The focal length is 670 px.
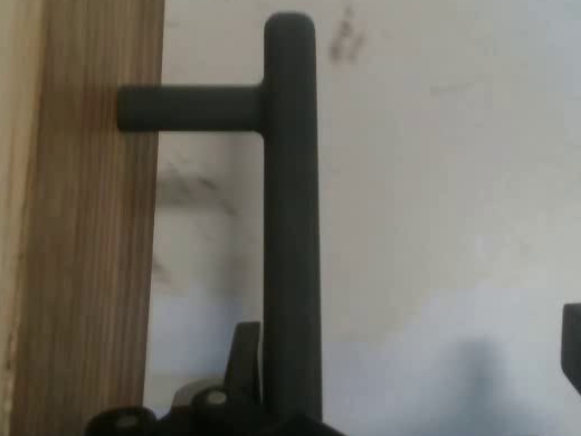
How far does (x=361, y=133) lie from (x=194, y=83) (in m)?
0.068

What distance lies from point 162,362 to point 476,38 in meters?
0.172

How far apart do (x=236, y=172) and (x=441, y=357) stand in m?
0.101

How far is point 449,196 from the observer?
9.91 inches

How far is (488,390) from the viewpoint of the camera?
0.234 meters

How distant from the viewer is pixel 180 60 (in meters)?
0.269

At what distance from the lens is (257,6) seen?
10.77 inches

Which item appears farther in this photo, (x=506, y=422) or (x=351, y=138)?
(x=351, y=138)

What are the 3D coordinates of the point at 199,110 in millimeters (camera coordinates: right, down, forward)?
(-23, -27, 171)

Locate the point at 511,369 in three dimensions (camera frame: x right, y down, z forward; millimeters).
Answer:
(77, 53, 236)

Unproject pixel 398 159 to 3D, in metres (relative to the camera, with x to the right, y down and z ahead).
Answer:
(0.041, -0.022, 0.256)

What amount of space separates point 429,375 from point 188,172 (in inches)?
4.53

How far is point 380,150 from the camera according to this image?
257 millimetres

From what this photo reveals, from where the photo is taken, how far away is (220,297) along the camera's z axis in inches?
9.64

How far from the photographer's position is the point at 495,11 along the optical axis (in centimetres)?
27.0

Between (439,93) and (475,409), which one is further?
(439,93)

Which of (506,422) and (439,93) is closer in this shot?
(506,422)

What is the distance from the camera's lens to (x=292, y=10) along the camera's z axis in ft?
0.894

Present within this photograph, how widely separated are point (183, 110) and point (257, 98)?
1.9 centimetres

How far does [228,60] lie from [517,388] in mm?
162

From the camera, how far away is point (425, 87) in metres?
0.263
